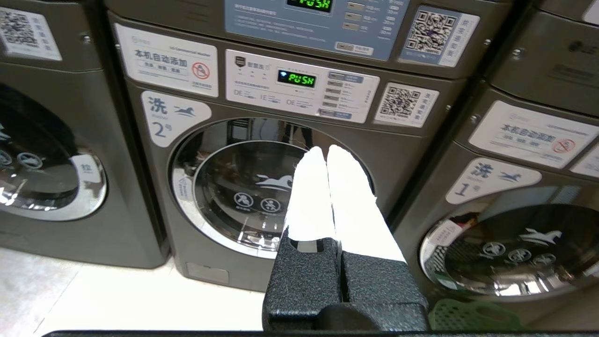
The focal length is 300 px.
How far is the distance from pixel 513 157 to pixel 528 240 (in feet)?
1.072

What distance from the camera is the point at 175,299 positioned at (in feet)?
3.754

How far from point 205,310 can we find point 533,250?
1.092m

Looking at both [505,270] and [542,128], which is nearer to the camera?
[542,128]

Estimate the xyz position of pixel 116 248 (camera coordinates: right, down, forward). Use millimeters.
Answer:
(-665, 286, 1075)

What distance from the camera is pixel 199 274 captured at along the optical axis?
1.149 m

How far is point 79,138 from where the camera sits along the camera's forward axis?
73.1cm

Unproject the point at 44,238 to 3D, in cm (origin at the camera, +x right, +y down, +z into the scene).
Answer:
(-90.9, 24.6, 105.5)

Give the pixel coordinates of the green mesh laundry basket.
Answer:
[472,316]

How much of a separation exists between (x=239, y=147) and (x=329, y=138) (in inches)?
8.31

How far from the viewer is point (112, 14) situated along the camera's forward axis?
0.520 meters

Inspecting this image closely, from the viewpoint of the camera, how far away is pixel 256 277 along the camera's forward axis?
1108 millimetres

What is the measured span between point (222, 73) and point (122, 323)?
3.283ft

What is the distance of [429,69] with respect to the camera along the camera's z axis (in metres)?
0.537

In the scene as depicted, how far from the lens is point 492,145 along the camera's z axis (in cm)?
61.0

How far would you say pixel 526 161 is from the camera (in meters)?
0.619

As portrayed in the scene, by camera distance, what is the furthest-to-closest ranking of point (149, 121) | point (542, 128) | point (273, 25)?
point (149, 121), point (542, 128), point (273, 25)

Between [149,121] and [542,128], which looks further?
[149,121]
